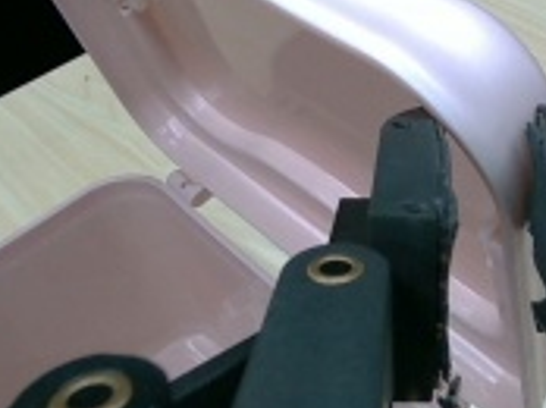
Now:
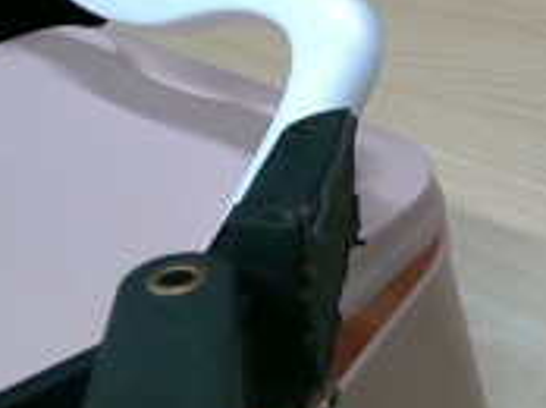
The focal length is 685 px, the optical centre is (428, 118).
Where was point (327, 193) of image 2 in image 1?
on the gripper
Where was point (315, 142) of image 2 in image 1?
on the gripper
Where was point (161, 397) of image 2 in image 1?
on the gripper
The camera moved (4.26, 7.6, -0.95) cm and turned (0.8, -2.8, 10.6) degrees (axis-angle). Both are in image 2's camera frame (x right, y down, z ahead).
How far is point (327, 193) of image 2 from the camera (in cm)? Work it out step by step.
Same point in image 1: it moves with the camera, so can't triangulate
Depth by eye: about 7.8 cm
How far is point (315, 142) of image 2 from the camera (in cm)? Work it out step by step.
Same point in image 1: it moves with the camera, so can't triangulate
Depth by eye: about 8.8 cm
